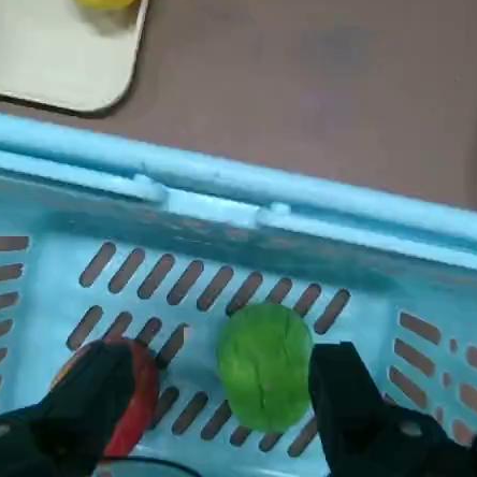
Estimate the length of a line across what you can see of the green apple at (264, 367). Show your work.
Physical size ~ 7.7 cm
Endpoints: (264, 303), (264, 433)
Size in the image = 433 - 303 = 130 px
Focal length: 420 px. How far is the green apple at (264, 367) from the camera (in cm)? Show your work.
Distance = focal length * physical size / size in the image = 420 * 7.7 / 130 = 24.9 cm
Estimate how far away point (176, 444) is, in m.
0.303
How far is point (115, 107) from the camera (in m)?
0.304
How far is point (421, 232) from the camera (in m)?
0.129
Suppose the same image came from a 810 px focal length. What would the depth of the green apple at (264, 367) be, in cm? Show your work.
Distance = focal length * physical size / size in the image = 810 * 7.7 / 130 = 48.0 cm
